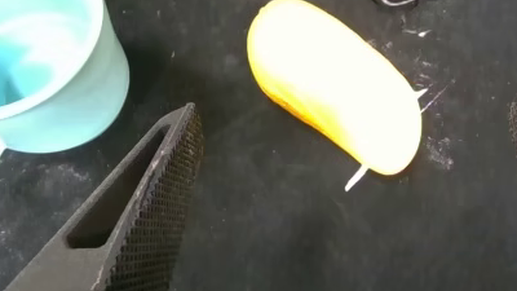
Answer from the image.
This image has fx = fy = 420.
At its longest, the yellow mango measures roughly eleven centimetres.
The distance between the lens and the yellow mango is twenty-two centimetres.
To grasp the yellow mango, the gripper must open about five centimetres.
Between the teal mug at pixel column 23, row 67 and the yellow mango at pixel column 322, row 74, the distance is sixteen centimetres.
